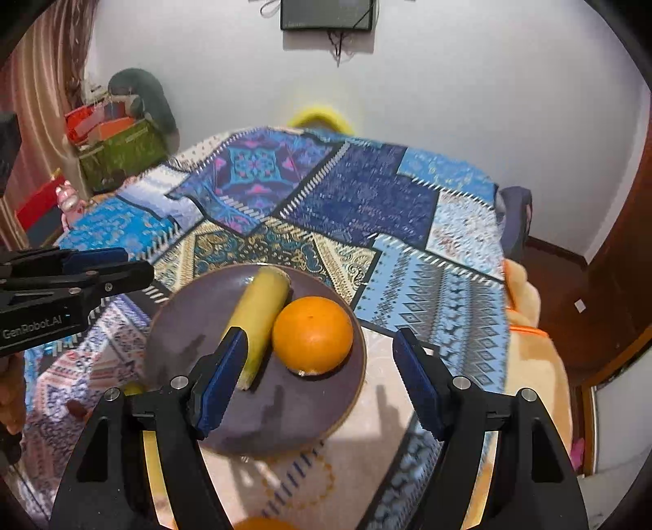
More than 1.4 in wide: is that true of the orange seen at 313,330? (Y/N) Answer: Y
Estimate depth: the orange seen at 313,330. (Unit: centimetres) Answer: 18.0 cm
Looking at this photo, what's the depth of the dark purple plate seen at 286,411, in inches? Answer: 6.7 in
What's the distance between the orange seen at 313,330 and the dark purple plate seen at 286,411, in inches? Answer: 2.7 in
